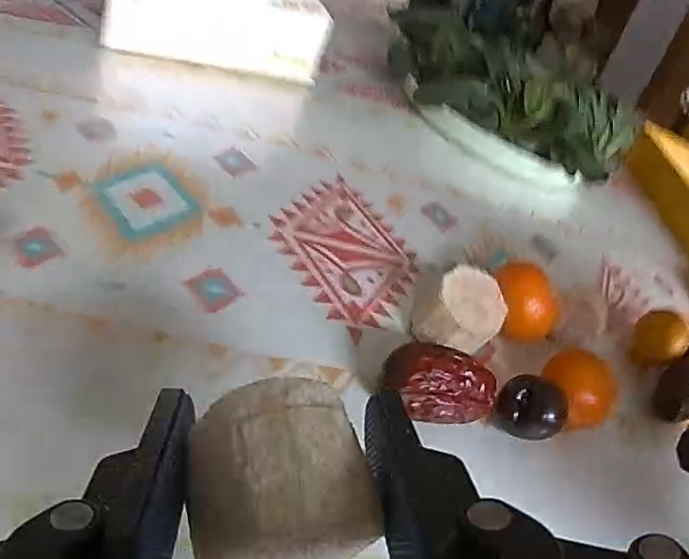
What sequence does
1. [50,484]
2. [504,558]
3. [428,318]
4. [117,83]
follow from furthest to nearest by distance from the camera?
1. [117,83]
2. [428,318]
3. [50,484]
4. [504,558]

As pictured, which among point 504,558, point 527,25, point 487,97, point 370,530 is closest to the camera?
point 504,558

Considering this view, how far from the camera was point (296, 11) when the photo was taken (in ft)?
1.07

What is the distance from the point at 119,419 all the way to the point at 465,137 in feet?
0.96

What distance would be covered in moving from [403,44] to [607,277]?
0.23 m

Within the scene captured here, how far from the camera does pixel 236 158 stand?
28.1 centimetres

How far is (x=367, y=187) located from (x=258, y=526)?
23.1 cm

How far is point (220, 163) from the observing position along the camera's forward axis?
0.27 meters

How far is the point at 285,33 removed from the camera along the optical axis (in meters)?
0.33

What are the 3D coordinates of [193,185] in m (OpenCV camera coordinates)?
(-0.068, -0.043, 0.254)

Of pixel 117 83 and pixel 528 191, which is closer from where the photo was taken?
pixel 117 83

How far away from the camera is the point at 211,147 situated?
0.28 meters

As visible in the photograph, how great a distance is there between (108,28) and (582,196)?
1.146 feet

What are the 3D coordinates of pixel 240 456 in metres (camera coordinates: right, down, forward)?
(-0.018, 0.032, 0.100)

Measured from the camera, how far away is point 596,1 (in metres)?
3.10

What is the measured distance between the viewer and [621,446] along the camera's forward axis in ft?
0.77

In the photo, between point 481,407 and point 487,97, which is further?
point 487,97

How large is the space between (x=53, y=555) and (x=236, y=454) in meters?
0.04

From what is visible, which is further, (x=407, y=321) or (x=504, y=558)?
(x=407, y=321)

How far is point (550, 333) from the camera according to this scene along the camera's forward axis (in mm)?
266

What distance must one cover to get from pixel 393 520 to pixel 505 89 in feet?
1.15

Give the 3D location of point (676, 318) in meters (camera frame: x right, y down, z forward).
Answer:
(0.176, 0.022, 0.269)

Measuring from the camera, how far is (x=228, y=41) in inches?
12.94
